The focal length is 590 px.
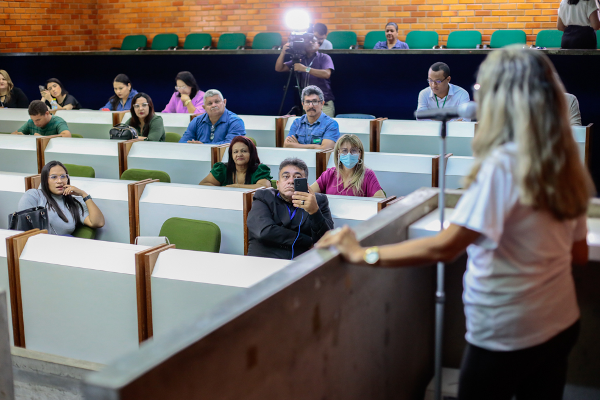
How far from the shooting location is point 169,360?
0.83 metres

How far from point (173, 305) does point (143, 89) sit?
6.32 metres

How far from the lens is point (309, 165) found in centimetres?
405

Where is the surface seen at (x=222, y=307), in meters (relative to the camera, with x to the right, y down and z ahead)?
(-0.13, 0.18, 0.96)

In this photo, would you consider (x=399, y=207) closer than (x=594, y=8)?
Yes

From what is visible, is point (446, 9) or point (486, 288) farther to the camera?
point (446, 9)

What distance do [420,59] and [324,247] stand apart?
5529 mm

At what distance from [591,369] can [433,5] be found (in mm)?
7007

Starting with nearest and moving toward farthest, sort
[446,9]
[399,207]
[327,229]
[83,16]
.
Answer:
[399,207] < [327,229] < [446,9] < [83,16]

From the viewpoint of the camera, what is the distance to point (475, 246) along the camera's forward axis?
3.60ft

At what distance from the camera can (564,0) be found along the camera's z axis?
517 centimetres

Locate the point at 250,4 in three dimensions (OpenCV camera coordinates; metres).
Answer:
(-0.74, -2.92, 8.78)

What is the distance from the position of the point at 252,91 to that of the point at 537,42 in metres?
3.48

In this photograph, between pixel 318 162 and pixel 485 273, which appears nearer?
pixel 485 273

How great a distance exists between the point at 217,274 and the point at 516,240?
1.35 metres

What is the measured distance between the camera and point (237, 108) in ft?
24.6

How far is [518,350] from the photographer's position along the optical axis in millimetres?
1108

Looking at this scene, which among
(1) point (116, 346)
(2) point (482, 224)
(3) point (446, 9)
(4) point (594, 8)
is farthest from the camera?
(3) point (446, 9)

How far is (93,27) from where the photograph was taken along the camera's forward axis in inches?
382

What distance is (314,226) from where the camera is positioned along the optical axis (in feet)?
9.41

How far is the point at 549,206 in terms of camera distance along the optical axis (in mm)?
1001

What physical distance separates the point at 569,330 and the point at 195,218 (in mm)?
2470

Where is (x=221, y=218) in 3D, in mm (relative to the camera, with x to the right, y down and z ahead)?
(-437, 102, 3272)
